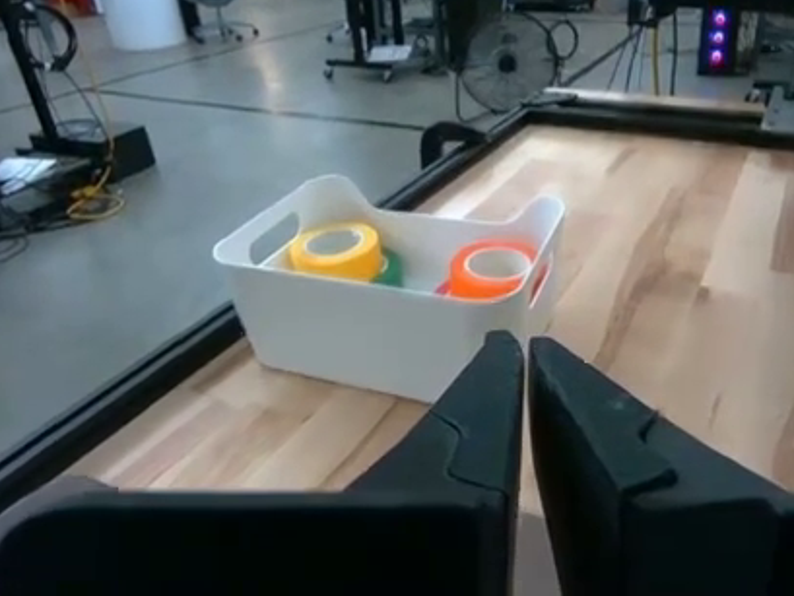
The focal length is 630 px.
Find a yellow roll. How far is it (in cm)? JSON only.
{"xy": [336, 249], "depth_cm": 44.7}
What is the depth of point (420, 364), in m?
0.35
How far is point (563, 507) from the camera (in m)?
0.08
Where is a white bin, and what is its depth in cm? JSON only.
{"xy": [363, 334], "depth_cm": 35.2}
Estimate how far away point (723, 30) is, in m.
3.44
